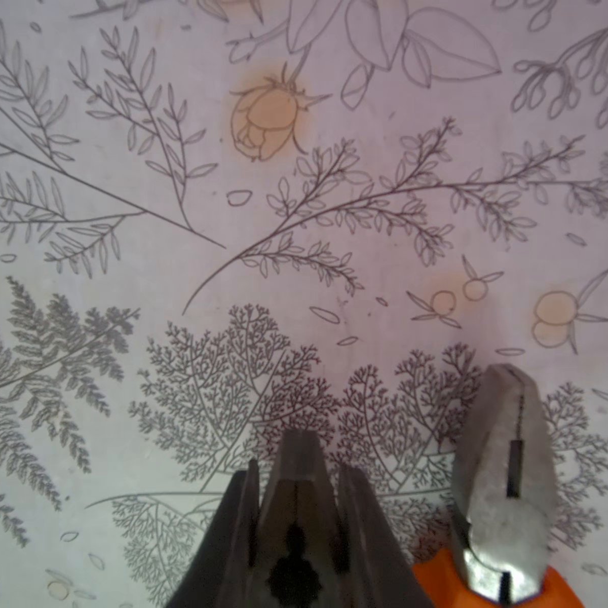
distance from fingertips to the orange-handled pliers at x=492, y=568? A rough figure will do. 0.05 m
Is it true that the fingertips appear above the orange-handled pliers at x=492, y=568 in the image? yes
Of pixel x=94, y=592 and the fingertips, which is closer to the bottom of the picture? pixel x=94, y=592
